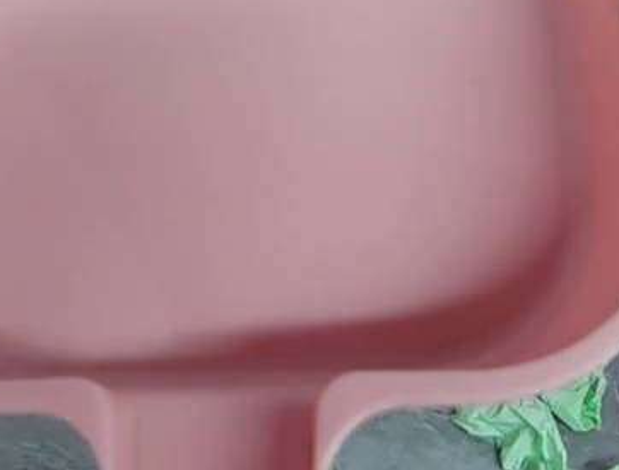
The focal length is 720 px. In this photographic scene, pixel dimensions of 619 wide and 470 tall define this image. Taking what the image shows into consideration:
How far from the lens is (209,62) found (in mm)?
124

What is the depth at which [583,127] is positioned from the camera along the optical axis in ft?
0.39

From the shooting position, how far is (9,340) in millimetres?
110

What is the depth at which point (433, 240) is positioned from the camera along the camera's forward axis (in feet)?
0.39

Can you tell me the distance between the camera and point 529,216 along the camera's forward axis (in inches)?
4.67

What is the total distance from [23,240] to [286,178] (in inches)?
1.79

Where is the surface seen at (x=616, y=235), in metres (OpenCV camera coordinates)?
(0.046, 0.000, 0.101)

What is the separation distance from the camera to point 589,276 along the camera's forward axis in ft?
0.34

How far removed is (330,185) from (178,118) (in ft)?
0.09

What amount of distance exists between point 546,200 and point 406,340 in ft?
0.11

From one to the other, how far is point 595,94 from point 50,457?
0.970ft

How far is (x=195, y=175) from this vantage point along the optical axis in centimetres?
11.9

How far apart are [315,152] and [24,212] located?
0.165ft

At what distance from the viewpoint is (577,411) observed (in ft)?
1.38

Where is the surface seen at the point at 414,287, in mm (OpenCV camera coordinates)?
(17, 8, 117)

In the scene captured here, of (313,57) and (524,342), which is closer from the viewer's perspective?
(524,342)

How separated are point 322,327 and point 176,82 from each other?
0.160 ft

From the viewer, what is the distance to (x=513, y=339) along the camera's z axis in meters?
0.11

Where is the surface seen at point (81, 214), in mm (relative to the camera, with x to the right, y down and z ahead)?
(-38, -4, 117)
